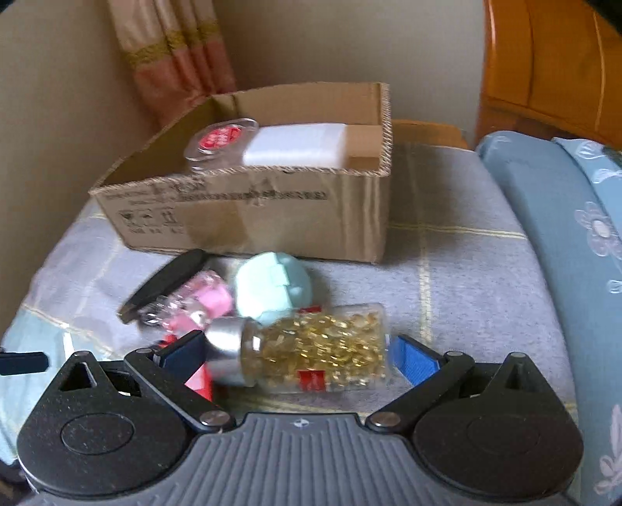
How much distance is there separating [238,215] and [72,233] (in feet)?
0.955

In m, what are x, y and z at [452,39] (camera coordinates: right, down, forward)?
(0.428, -0.643, 0.545)

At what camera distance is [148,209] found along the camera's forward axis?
8.22 inches

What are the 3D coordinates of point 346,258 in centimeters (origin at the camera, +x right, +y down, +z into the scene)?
(3.3, -0.6, 20.6)

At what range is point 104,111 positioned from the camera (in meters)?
0.507

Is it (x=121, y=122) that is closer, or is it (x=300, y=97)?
(x=300, y=97)

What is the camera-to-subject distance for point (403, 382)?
15.1cm

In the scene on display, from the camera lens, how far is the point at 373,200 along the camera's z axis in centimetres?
16.1

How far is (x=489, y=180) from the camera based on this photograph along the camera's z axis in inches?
10.41

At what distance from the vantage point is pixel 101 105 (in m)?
0.493

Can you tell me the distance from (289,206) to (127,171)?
0.632ft

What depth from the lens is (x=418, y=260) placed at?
207 mm

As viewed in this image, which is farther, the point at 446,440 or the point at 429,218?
the point at 429,218

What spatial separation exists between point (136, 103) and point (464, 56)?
93.1cm

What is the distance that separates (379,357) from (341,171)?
0.101 metres

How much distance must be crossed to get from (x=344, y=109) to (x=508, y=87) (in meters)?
0.504

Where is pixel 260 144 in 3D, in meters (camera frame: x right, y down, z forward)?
(-0.036, -0.109, 0.241)

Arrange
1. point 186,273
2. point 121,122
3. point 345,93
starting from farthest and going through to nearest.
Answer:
point 121,122, point 345,93, point 186,273

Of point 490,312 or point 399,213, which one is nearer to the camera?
point 490,312

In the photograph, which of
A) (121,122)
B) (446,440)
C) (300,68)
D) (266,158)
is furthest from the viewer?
(300,68)

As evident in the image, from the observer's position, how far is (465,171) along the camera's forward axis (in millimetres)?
278

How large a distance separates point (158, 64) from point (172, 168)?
1.415 ft

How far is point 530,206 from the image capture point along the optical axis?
375 mm
